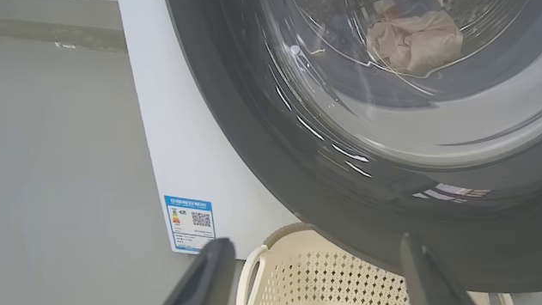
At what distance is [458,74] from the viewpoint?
0.45 m

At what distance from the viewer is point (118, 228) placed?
0.72m

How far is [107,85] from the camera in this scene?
42.92 inches

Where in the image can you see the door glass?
(416, 39)

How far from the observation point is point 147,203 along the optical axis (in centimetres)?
76.2

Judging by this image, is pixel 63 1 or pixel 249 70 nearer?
pixel 249 70

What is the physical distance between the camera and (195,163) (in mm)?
542

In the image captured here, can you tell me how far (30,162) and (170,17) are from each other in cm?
58.6

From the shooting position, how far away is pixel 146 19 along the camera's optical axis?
17.48 inches

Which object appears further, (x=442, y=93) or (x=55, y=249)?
(x=55, y=249)

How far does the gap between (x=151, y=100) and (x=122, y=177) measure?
37.0 centimetres

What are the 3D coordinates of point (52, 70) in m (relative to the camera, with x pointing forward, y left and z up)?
(1.148, 0.545, 0.204)

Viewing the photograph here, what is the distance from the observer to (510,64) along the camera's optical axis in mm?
415

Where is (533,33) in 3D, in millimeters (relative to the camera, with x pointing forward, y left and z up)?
(401, -267, 123)

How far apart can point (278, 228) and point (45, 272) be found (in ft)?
1.18

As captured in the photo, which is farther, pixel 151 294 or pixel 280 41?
pixel 151 294

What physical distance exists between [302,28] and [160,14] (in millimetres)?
141

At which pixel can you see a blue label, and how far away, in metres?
(191, 221), 0.607 metres

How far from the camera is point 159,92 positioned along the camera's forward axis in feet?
1.60
